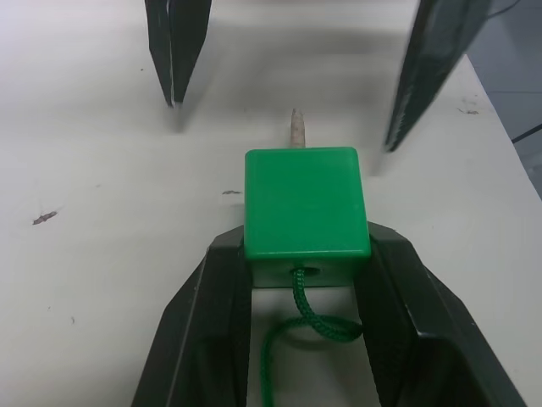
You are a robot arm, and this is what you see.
> The point at (212, 91) and the dark green block near (306, 198): which is further from the camera? Reply in plain English.
Of the point at (212, 91) and the dark green block near (306, 198), the one farther from the camera is the point at (212, 91).
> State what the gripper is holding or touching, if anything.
A green block
> Find which of the point at (329, 290) and the point at (414, 158) lies farther from the camera. Reply in plain English.
Of the two, the point at (329, 290) and the point at (414, 158), the farther is the point at (414, 158).
> Kindly provide the distance between the point at (329, 290) and the dark green block near (306, 198). Reply in plain English.
The Euclidean distance from the point at (329, 290) to the dark green block near (306, 198) measures 3.0cm.
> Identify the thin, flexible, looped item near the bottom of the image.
It is a green cord or lace.
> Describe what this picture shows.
A gripper's dark fingers hold a green block threaded with a green cord above a white, scuffed surface, with two more dark pointed tips at the top of the view.
